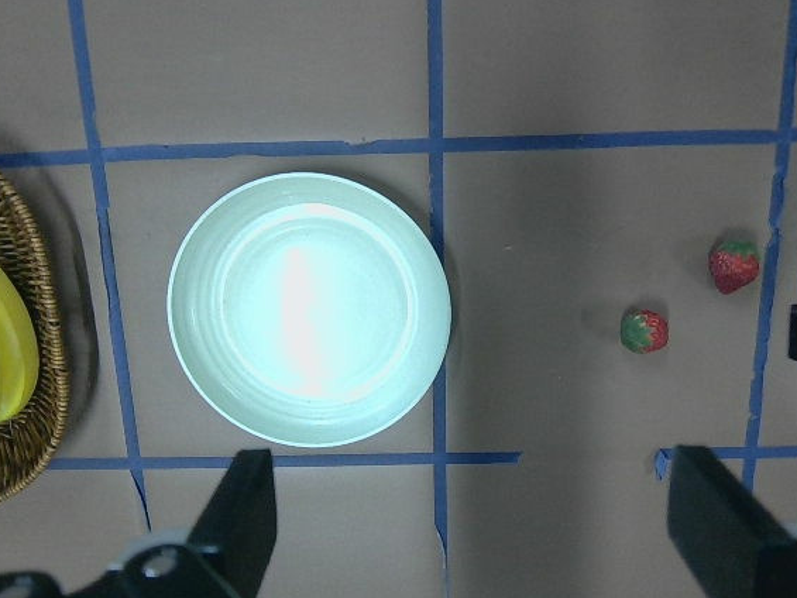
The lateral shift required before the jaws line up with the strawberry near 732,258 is 19.0 centimeters to the right.
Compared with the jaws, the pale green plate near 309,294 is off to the left.
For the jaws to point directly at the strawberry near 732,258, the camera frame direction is up.
